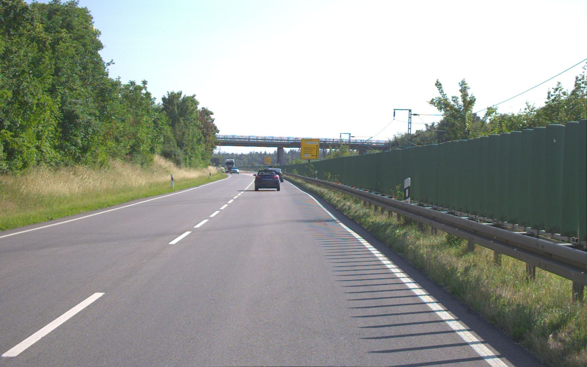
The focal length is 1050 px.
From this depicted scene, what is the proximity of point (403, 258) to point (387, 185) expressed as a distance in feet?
46.6

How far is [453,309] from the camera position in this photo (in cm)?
1122

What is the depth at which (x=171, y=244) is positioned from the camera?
1995 centimetres

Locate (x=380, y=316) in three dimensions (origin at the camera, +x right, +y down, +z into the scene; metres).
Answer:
(0.91, 1.39, 10.69)

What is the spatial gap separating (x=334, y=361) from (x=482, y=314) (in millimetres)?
2988

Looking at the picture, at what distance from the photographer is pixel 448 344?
354 inches

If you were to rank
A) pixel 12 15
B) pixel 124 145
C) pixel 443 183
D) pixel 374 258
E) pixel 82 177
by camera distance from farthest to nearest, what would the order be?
pixel 124 145 > pixel 82 177 > pixel 12 15 > pixel 443 183 > pixel 374 258

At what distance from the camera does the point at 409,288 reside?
516 inches

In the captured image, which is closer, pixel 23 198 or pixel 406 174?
pixel 406 174

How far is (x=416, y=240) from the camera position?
20058 mm

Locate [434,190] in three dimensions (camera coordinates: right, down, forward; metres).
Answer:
(2.95, 0.23, 21.57)

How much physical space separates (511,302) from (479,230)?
3455 mm

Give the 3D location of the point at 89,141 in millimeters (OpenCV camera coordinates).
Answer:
(-10662, -2027, 55274)

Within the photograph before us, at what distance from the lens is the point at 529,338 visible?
9.19m

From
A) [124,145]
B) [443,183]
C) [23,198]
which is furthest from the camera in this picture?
[124,145]

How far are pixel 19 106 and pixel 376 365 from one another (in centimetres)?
3409

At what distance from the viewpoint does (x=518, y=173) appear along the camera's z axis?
13.7 m

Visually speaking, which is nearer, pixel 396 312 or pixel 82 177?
pixel 396 312

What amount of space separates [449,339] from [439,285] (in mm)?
4134

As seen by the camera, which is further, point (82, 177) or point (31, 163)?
point (82, 177)

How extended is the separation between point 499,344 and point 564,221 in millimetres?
2860

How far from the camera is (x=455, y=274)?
14.0m

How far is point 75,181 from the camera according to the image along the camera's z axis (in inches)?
1832
